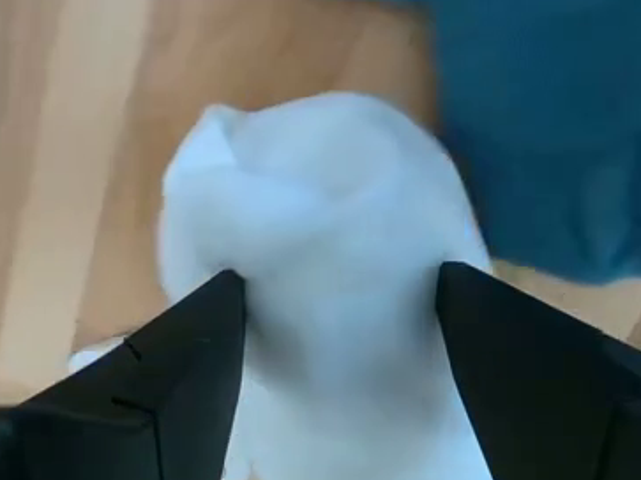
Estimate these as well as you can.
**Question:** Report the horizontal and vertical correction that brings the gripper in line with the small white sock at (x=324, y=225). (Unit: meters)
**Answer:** left: 0.004 m, then up: 0.017 m

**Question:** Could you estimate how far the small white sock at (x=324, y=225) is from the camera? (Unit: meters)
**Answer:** 0.098 m

